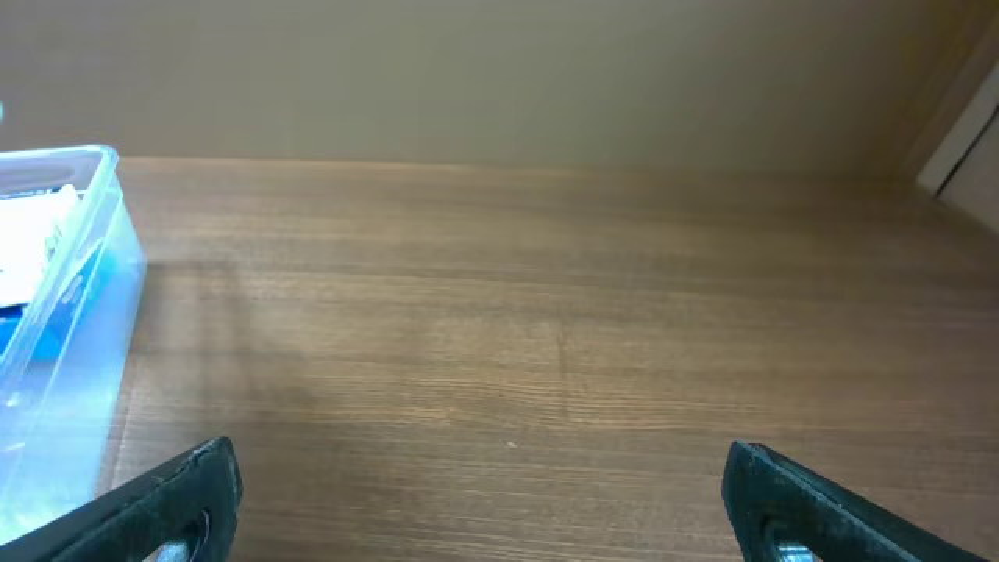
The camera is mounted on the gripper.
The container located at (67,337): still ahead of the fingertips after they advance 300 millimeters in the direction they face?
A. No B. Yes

A

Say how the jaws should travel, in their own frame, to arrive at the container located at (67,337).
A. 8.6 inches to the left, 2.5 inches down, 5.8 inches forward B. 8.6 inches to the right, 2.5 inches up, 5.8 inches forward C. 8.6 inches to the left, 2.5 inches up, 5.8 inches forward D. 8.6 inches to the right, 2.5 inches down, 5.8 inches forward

A

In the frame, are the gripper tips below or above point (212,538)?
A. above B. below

A

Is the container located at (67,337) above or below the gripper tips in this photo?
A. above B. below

A

